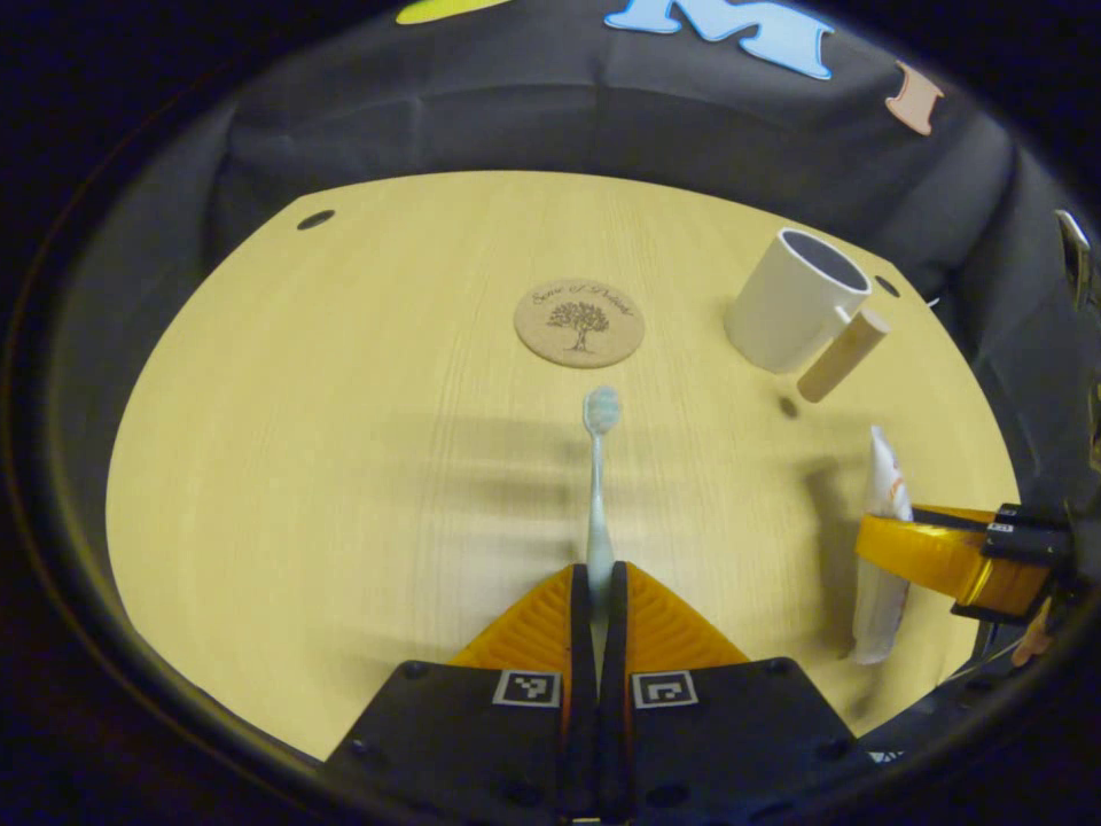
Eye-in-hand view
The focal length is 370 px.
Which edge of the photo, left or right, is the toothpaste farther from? Left
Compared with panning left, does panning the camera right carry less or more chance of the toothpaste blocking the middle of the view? More
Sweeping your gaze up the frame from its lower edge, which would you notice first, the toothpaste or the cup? The toothpaste
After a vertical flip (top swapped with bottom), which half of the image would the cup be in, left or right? Right
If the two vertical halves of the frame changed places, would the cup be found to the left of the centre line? Yes
